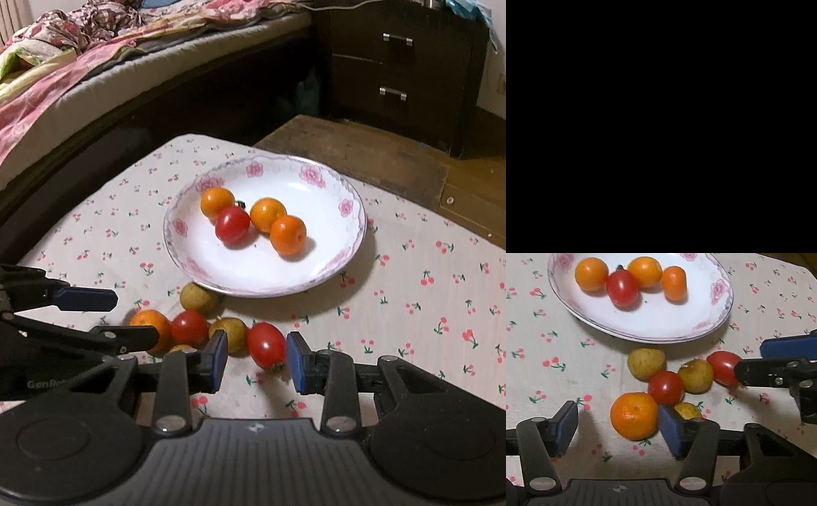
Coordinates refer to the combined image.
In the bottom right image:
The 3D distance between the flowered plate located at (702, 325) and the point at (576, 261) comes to 14.7 cm.
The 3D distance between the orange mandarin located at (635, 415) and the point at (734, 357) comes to 10.2 cm.
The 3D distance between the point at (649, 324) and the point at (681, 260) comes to 10.9 cm.
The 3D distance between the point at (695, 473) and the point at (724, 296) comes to 20.7 cm.
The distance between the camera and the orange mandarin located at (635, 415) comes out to 16.6 cm.
